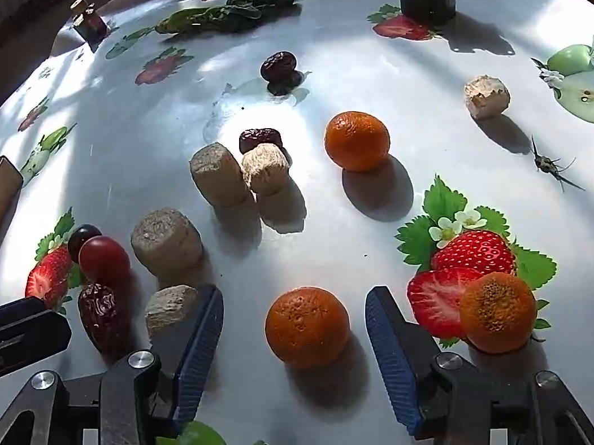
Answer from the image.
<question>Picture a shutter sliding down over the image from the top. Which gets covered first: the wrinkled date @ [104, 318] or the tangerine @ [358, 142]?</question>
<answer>the tangerine</answer>
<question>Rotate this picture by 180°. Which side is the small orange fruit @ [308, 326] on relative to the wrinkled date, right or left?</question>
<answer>left</answer>
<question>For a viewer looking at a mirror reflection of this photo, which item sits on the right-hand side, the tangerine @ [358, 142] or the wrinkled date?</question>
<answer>the wrinkled date</answer>
